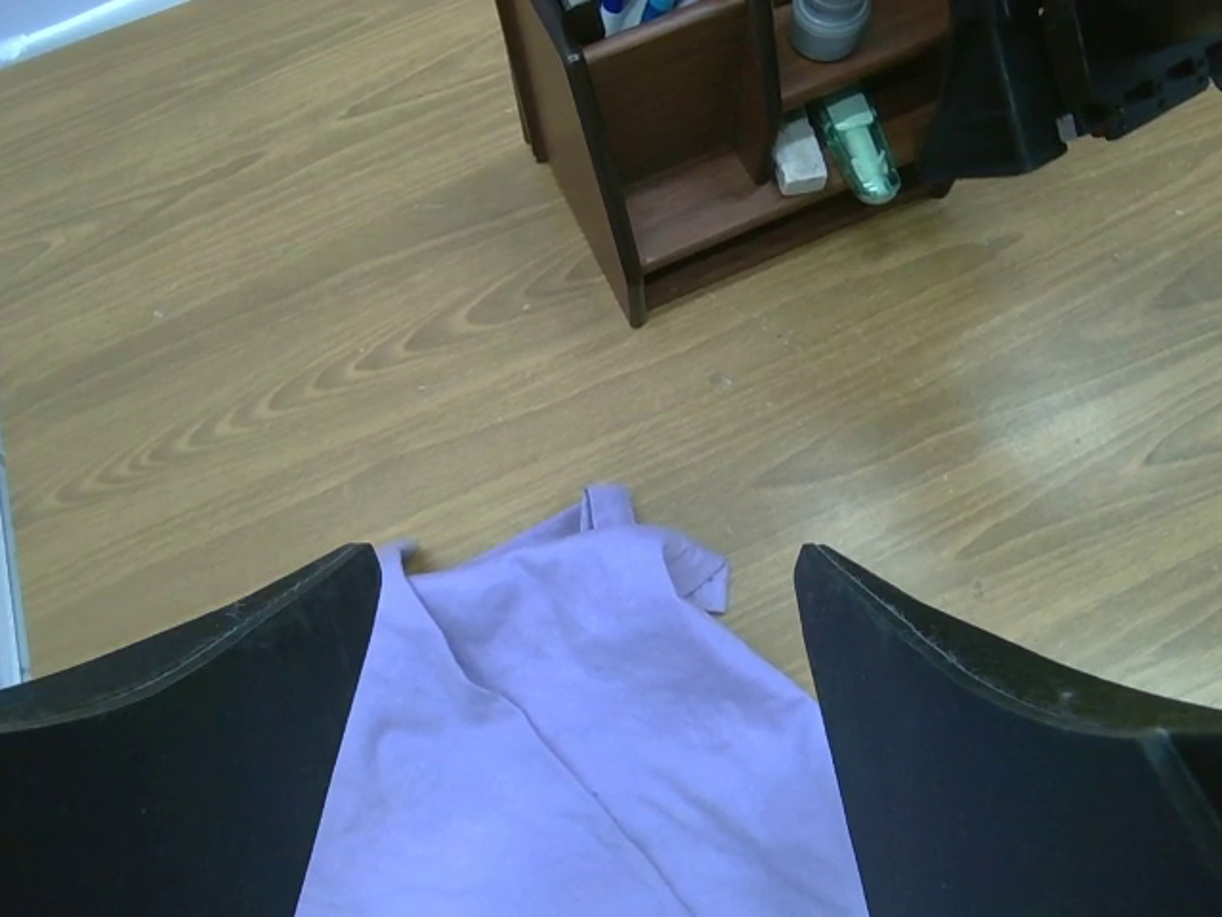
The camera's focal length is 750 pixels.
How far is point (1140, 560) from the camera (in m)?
0.328
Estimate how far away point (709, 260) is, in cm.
39.4
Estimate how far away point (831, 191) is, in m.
0.354
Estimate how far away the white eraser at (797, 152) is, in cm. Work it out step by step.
True size ≈ 2.2 cm
Opposite edges: (773, 158), (819, 147)
Size in pixels = sqrt((819 - 773)^2 + (158 - 147)^2) = 47 px
Depth = focal length * true size / size in pixels = 750 * 2.2 / 47 = 35.1 cm
